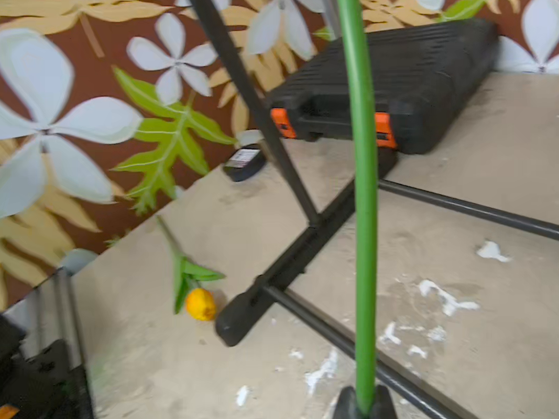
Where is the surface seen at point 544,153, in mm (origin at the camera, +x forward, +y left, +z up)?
(360, -315, 63)

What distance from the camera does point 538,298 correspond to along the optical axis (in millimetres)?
260

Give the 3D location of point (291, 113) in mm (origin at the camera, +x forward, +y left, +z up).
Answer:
(622, -27, 156)

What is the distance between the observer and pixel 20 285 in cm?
70.9

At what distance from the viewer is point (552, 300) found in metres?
0.252

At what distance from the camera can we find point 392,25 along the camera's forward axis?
2.354 feet

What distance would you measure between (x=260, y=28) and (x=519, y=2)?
502 millimetres

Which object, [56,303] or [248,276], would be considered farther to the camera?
[56,303]

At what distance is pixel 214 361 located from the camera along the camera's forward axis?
1.317 feet

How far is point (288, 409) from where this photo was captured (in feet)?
1.038

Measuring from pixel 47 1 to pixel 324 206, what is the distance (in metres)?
0.498

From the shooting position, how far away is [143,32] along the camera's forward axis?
0.675m

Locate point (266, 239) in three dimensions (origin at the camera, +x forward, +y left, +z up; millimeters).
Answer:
(506, 12, -38)

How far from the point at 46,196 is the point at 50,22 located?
0.253m

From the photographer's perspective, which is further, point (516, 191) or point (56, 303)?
point (56, 303)

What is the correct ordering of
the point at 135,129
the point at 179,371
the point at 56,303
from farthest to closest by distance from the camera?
the point at 135,129
the point at 56,303
the point at 179,371

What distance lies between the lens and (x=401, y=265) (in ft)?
1.176

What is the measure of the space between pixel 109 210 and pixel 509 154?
684 mm

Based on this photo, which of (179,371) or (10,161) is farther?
(10,161)

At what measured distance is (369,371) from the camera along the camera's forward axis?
0.080m

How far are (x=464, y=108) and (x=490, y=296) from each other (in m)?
0.325

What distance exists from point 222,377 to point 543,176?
0.397m

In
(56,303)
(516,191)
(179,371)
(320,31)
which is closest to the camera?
(516,191)
